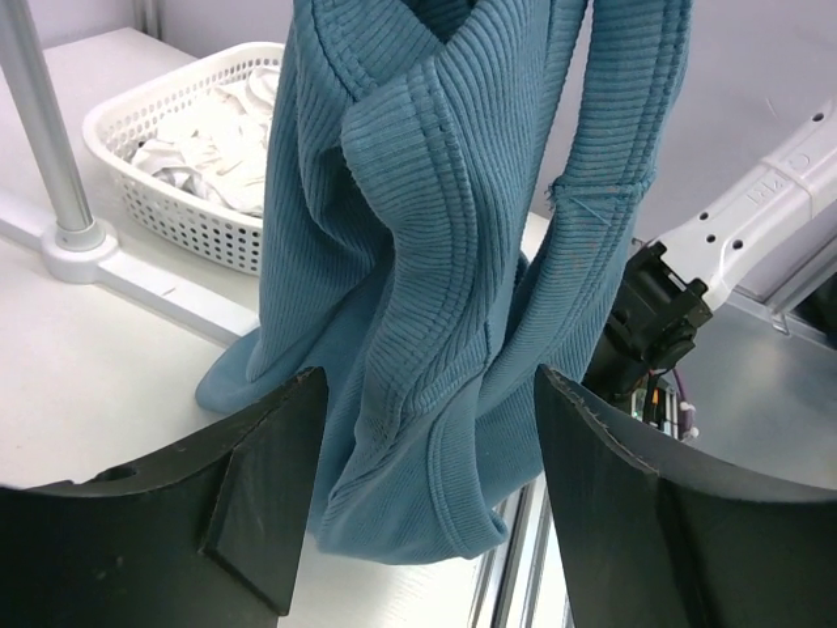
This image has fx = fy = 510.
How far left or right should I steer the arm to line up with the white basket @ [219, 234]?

About 0.180 m left, I think.

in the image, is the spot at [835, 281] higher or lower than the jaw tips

The spot at [835, 281] is higher in the image.

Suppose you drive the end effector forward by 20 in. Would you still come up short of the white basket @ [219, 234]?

No.

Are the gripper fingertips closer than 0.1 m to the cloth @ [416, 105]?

Yes.

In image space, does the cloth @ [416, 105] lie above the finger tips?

Yes.

